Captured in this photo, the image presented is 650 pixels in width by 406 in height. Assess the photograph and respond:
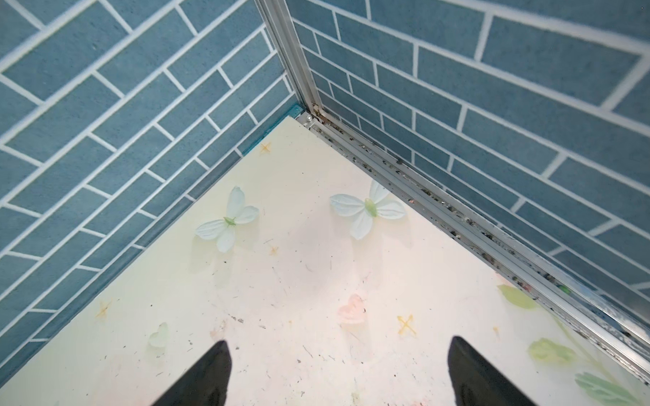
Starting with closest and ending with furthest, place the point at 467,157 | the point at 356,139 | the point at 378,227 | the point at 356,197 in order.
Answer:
the point at 467,157, the point at 378,227, the point at 356,197, the point at 356,139

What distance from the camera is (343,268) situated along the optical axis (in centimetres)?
33.6

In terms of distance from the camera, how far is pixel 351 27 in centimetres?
30.2

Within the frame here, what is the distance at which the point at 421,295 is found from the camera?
0.294 m

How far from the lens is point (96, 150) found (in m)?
0.349

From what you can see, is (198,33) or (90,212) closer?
(198,33)

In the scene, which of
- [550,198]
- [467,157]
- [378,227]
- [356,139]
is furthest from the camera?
[356,139]

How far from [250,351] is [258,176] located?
263 mm

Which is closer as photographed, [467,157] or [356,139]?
[467,157]

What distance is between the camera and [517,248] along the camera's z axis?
320mm

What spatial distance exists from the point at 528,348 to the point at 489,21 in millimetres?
294

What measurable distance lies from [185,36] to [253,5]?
0.364 feet

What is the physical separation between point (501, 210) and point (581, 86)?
7.26 inches

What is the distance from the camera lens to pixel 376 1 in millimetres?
249

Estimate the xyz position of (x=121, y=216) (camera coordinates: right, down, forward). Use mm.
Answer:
(-338, 22, 420)

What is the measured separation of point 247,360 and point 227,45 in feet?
1.403

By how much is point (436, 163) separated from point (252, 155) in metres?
0.328

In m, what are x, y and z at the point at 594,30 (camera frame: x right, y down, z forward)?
(0.159, -0.095, 0.140)

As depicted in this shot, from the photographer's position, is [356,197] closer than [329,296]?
No

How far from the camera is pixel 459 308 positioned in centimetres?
27.7

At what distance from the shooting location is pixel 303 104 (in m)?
0.522

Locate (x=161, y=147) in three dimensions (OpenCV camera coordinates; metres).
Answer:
(-0.260, -0.081, 0.402)

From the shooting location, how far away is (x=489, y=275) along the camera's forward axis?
282 millimetres
